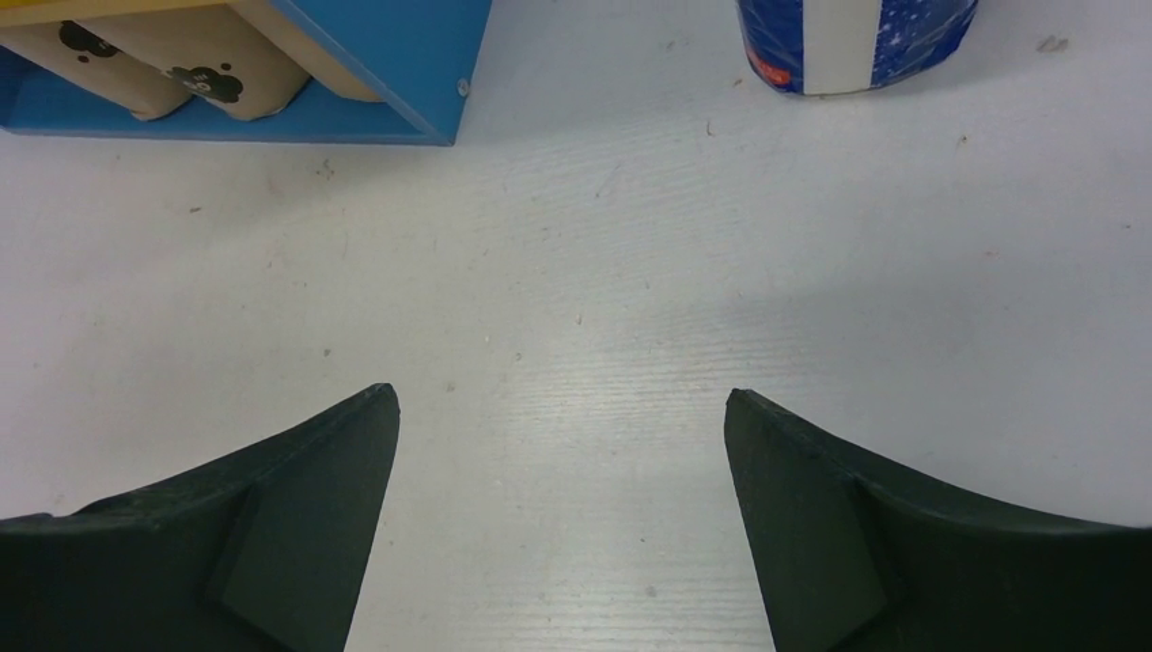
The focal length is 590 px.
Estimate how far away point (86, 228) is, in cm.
48.7
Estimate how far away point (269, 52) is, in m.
0.370
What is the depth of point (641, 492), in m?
0.274
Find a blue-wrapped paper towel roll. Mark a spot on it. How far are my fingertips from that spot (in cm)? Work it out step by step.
Where the fingertips would meet: pixel (559, 397), depth ≈ 14.9 cm
Blue-wrapped paper towel roll: pixel (829, 46), depth ≈ 24.5 cm
Forward = object depth - fingertip depth = 24.5 - 14.9 = 9.6 cm
Right of the fingertips ≈ 11.1 cm
Down from the fingertips ≈ -13.5 cm
Straight-line distance = √(forward² + right² + down²) = √(9.6² + 11.1² + (-13.5)²) = 19.9 cm
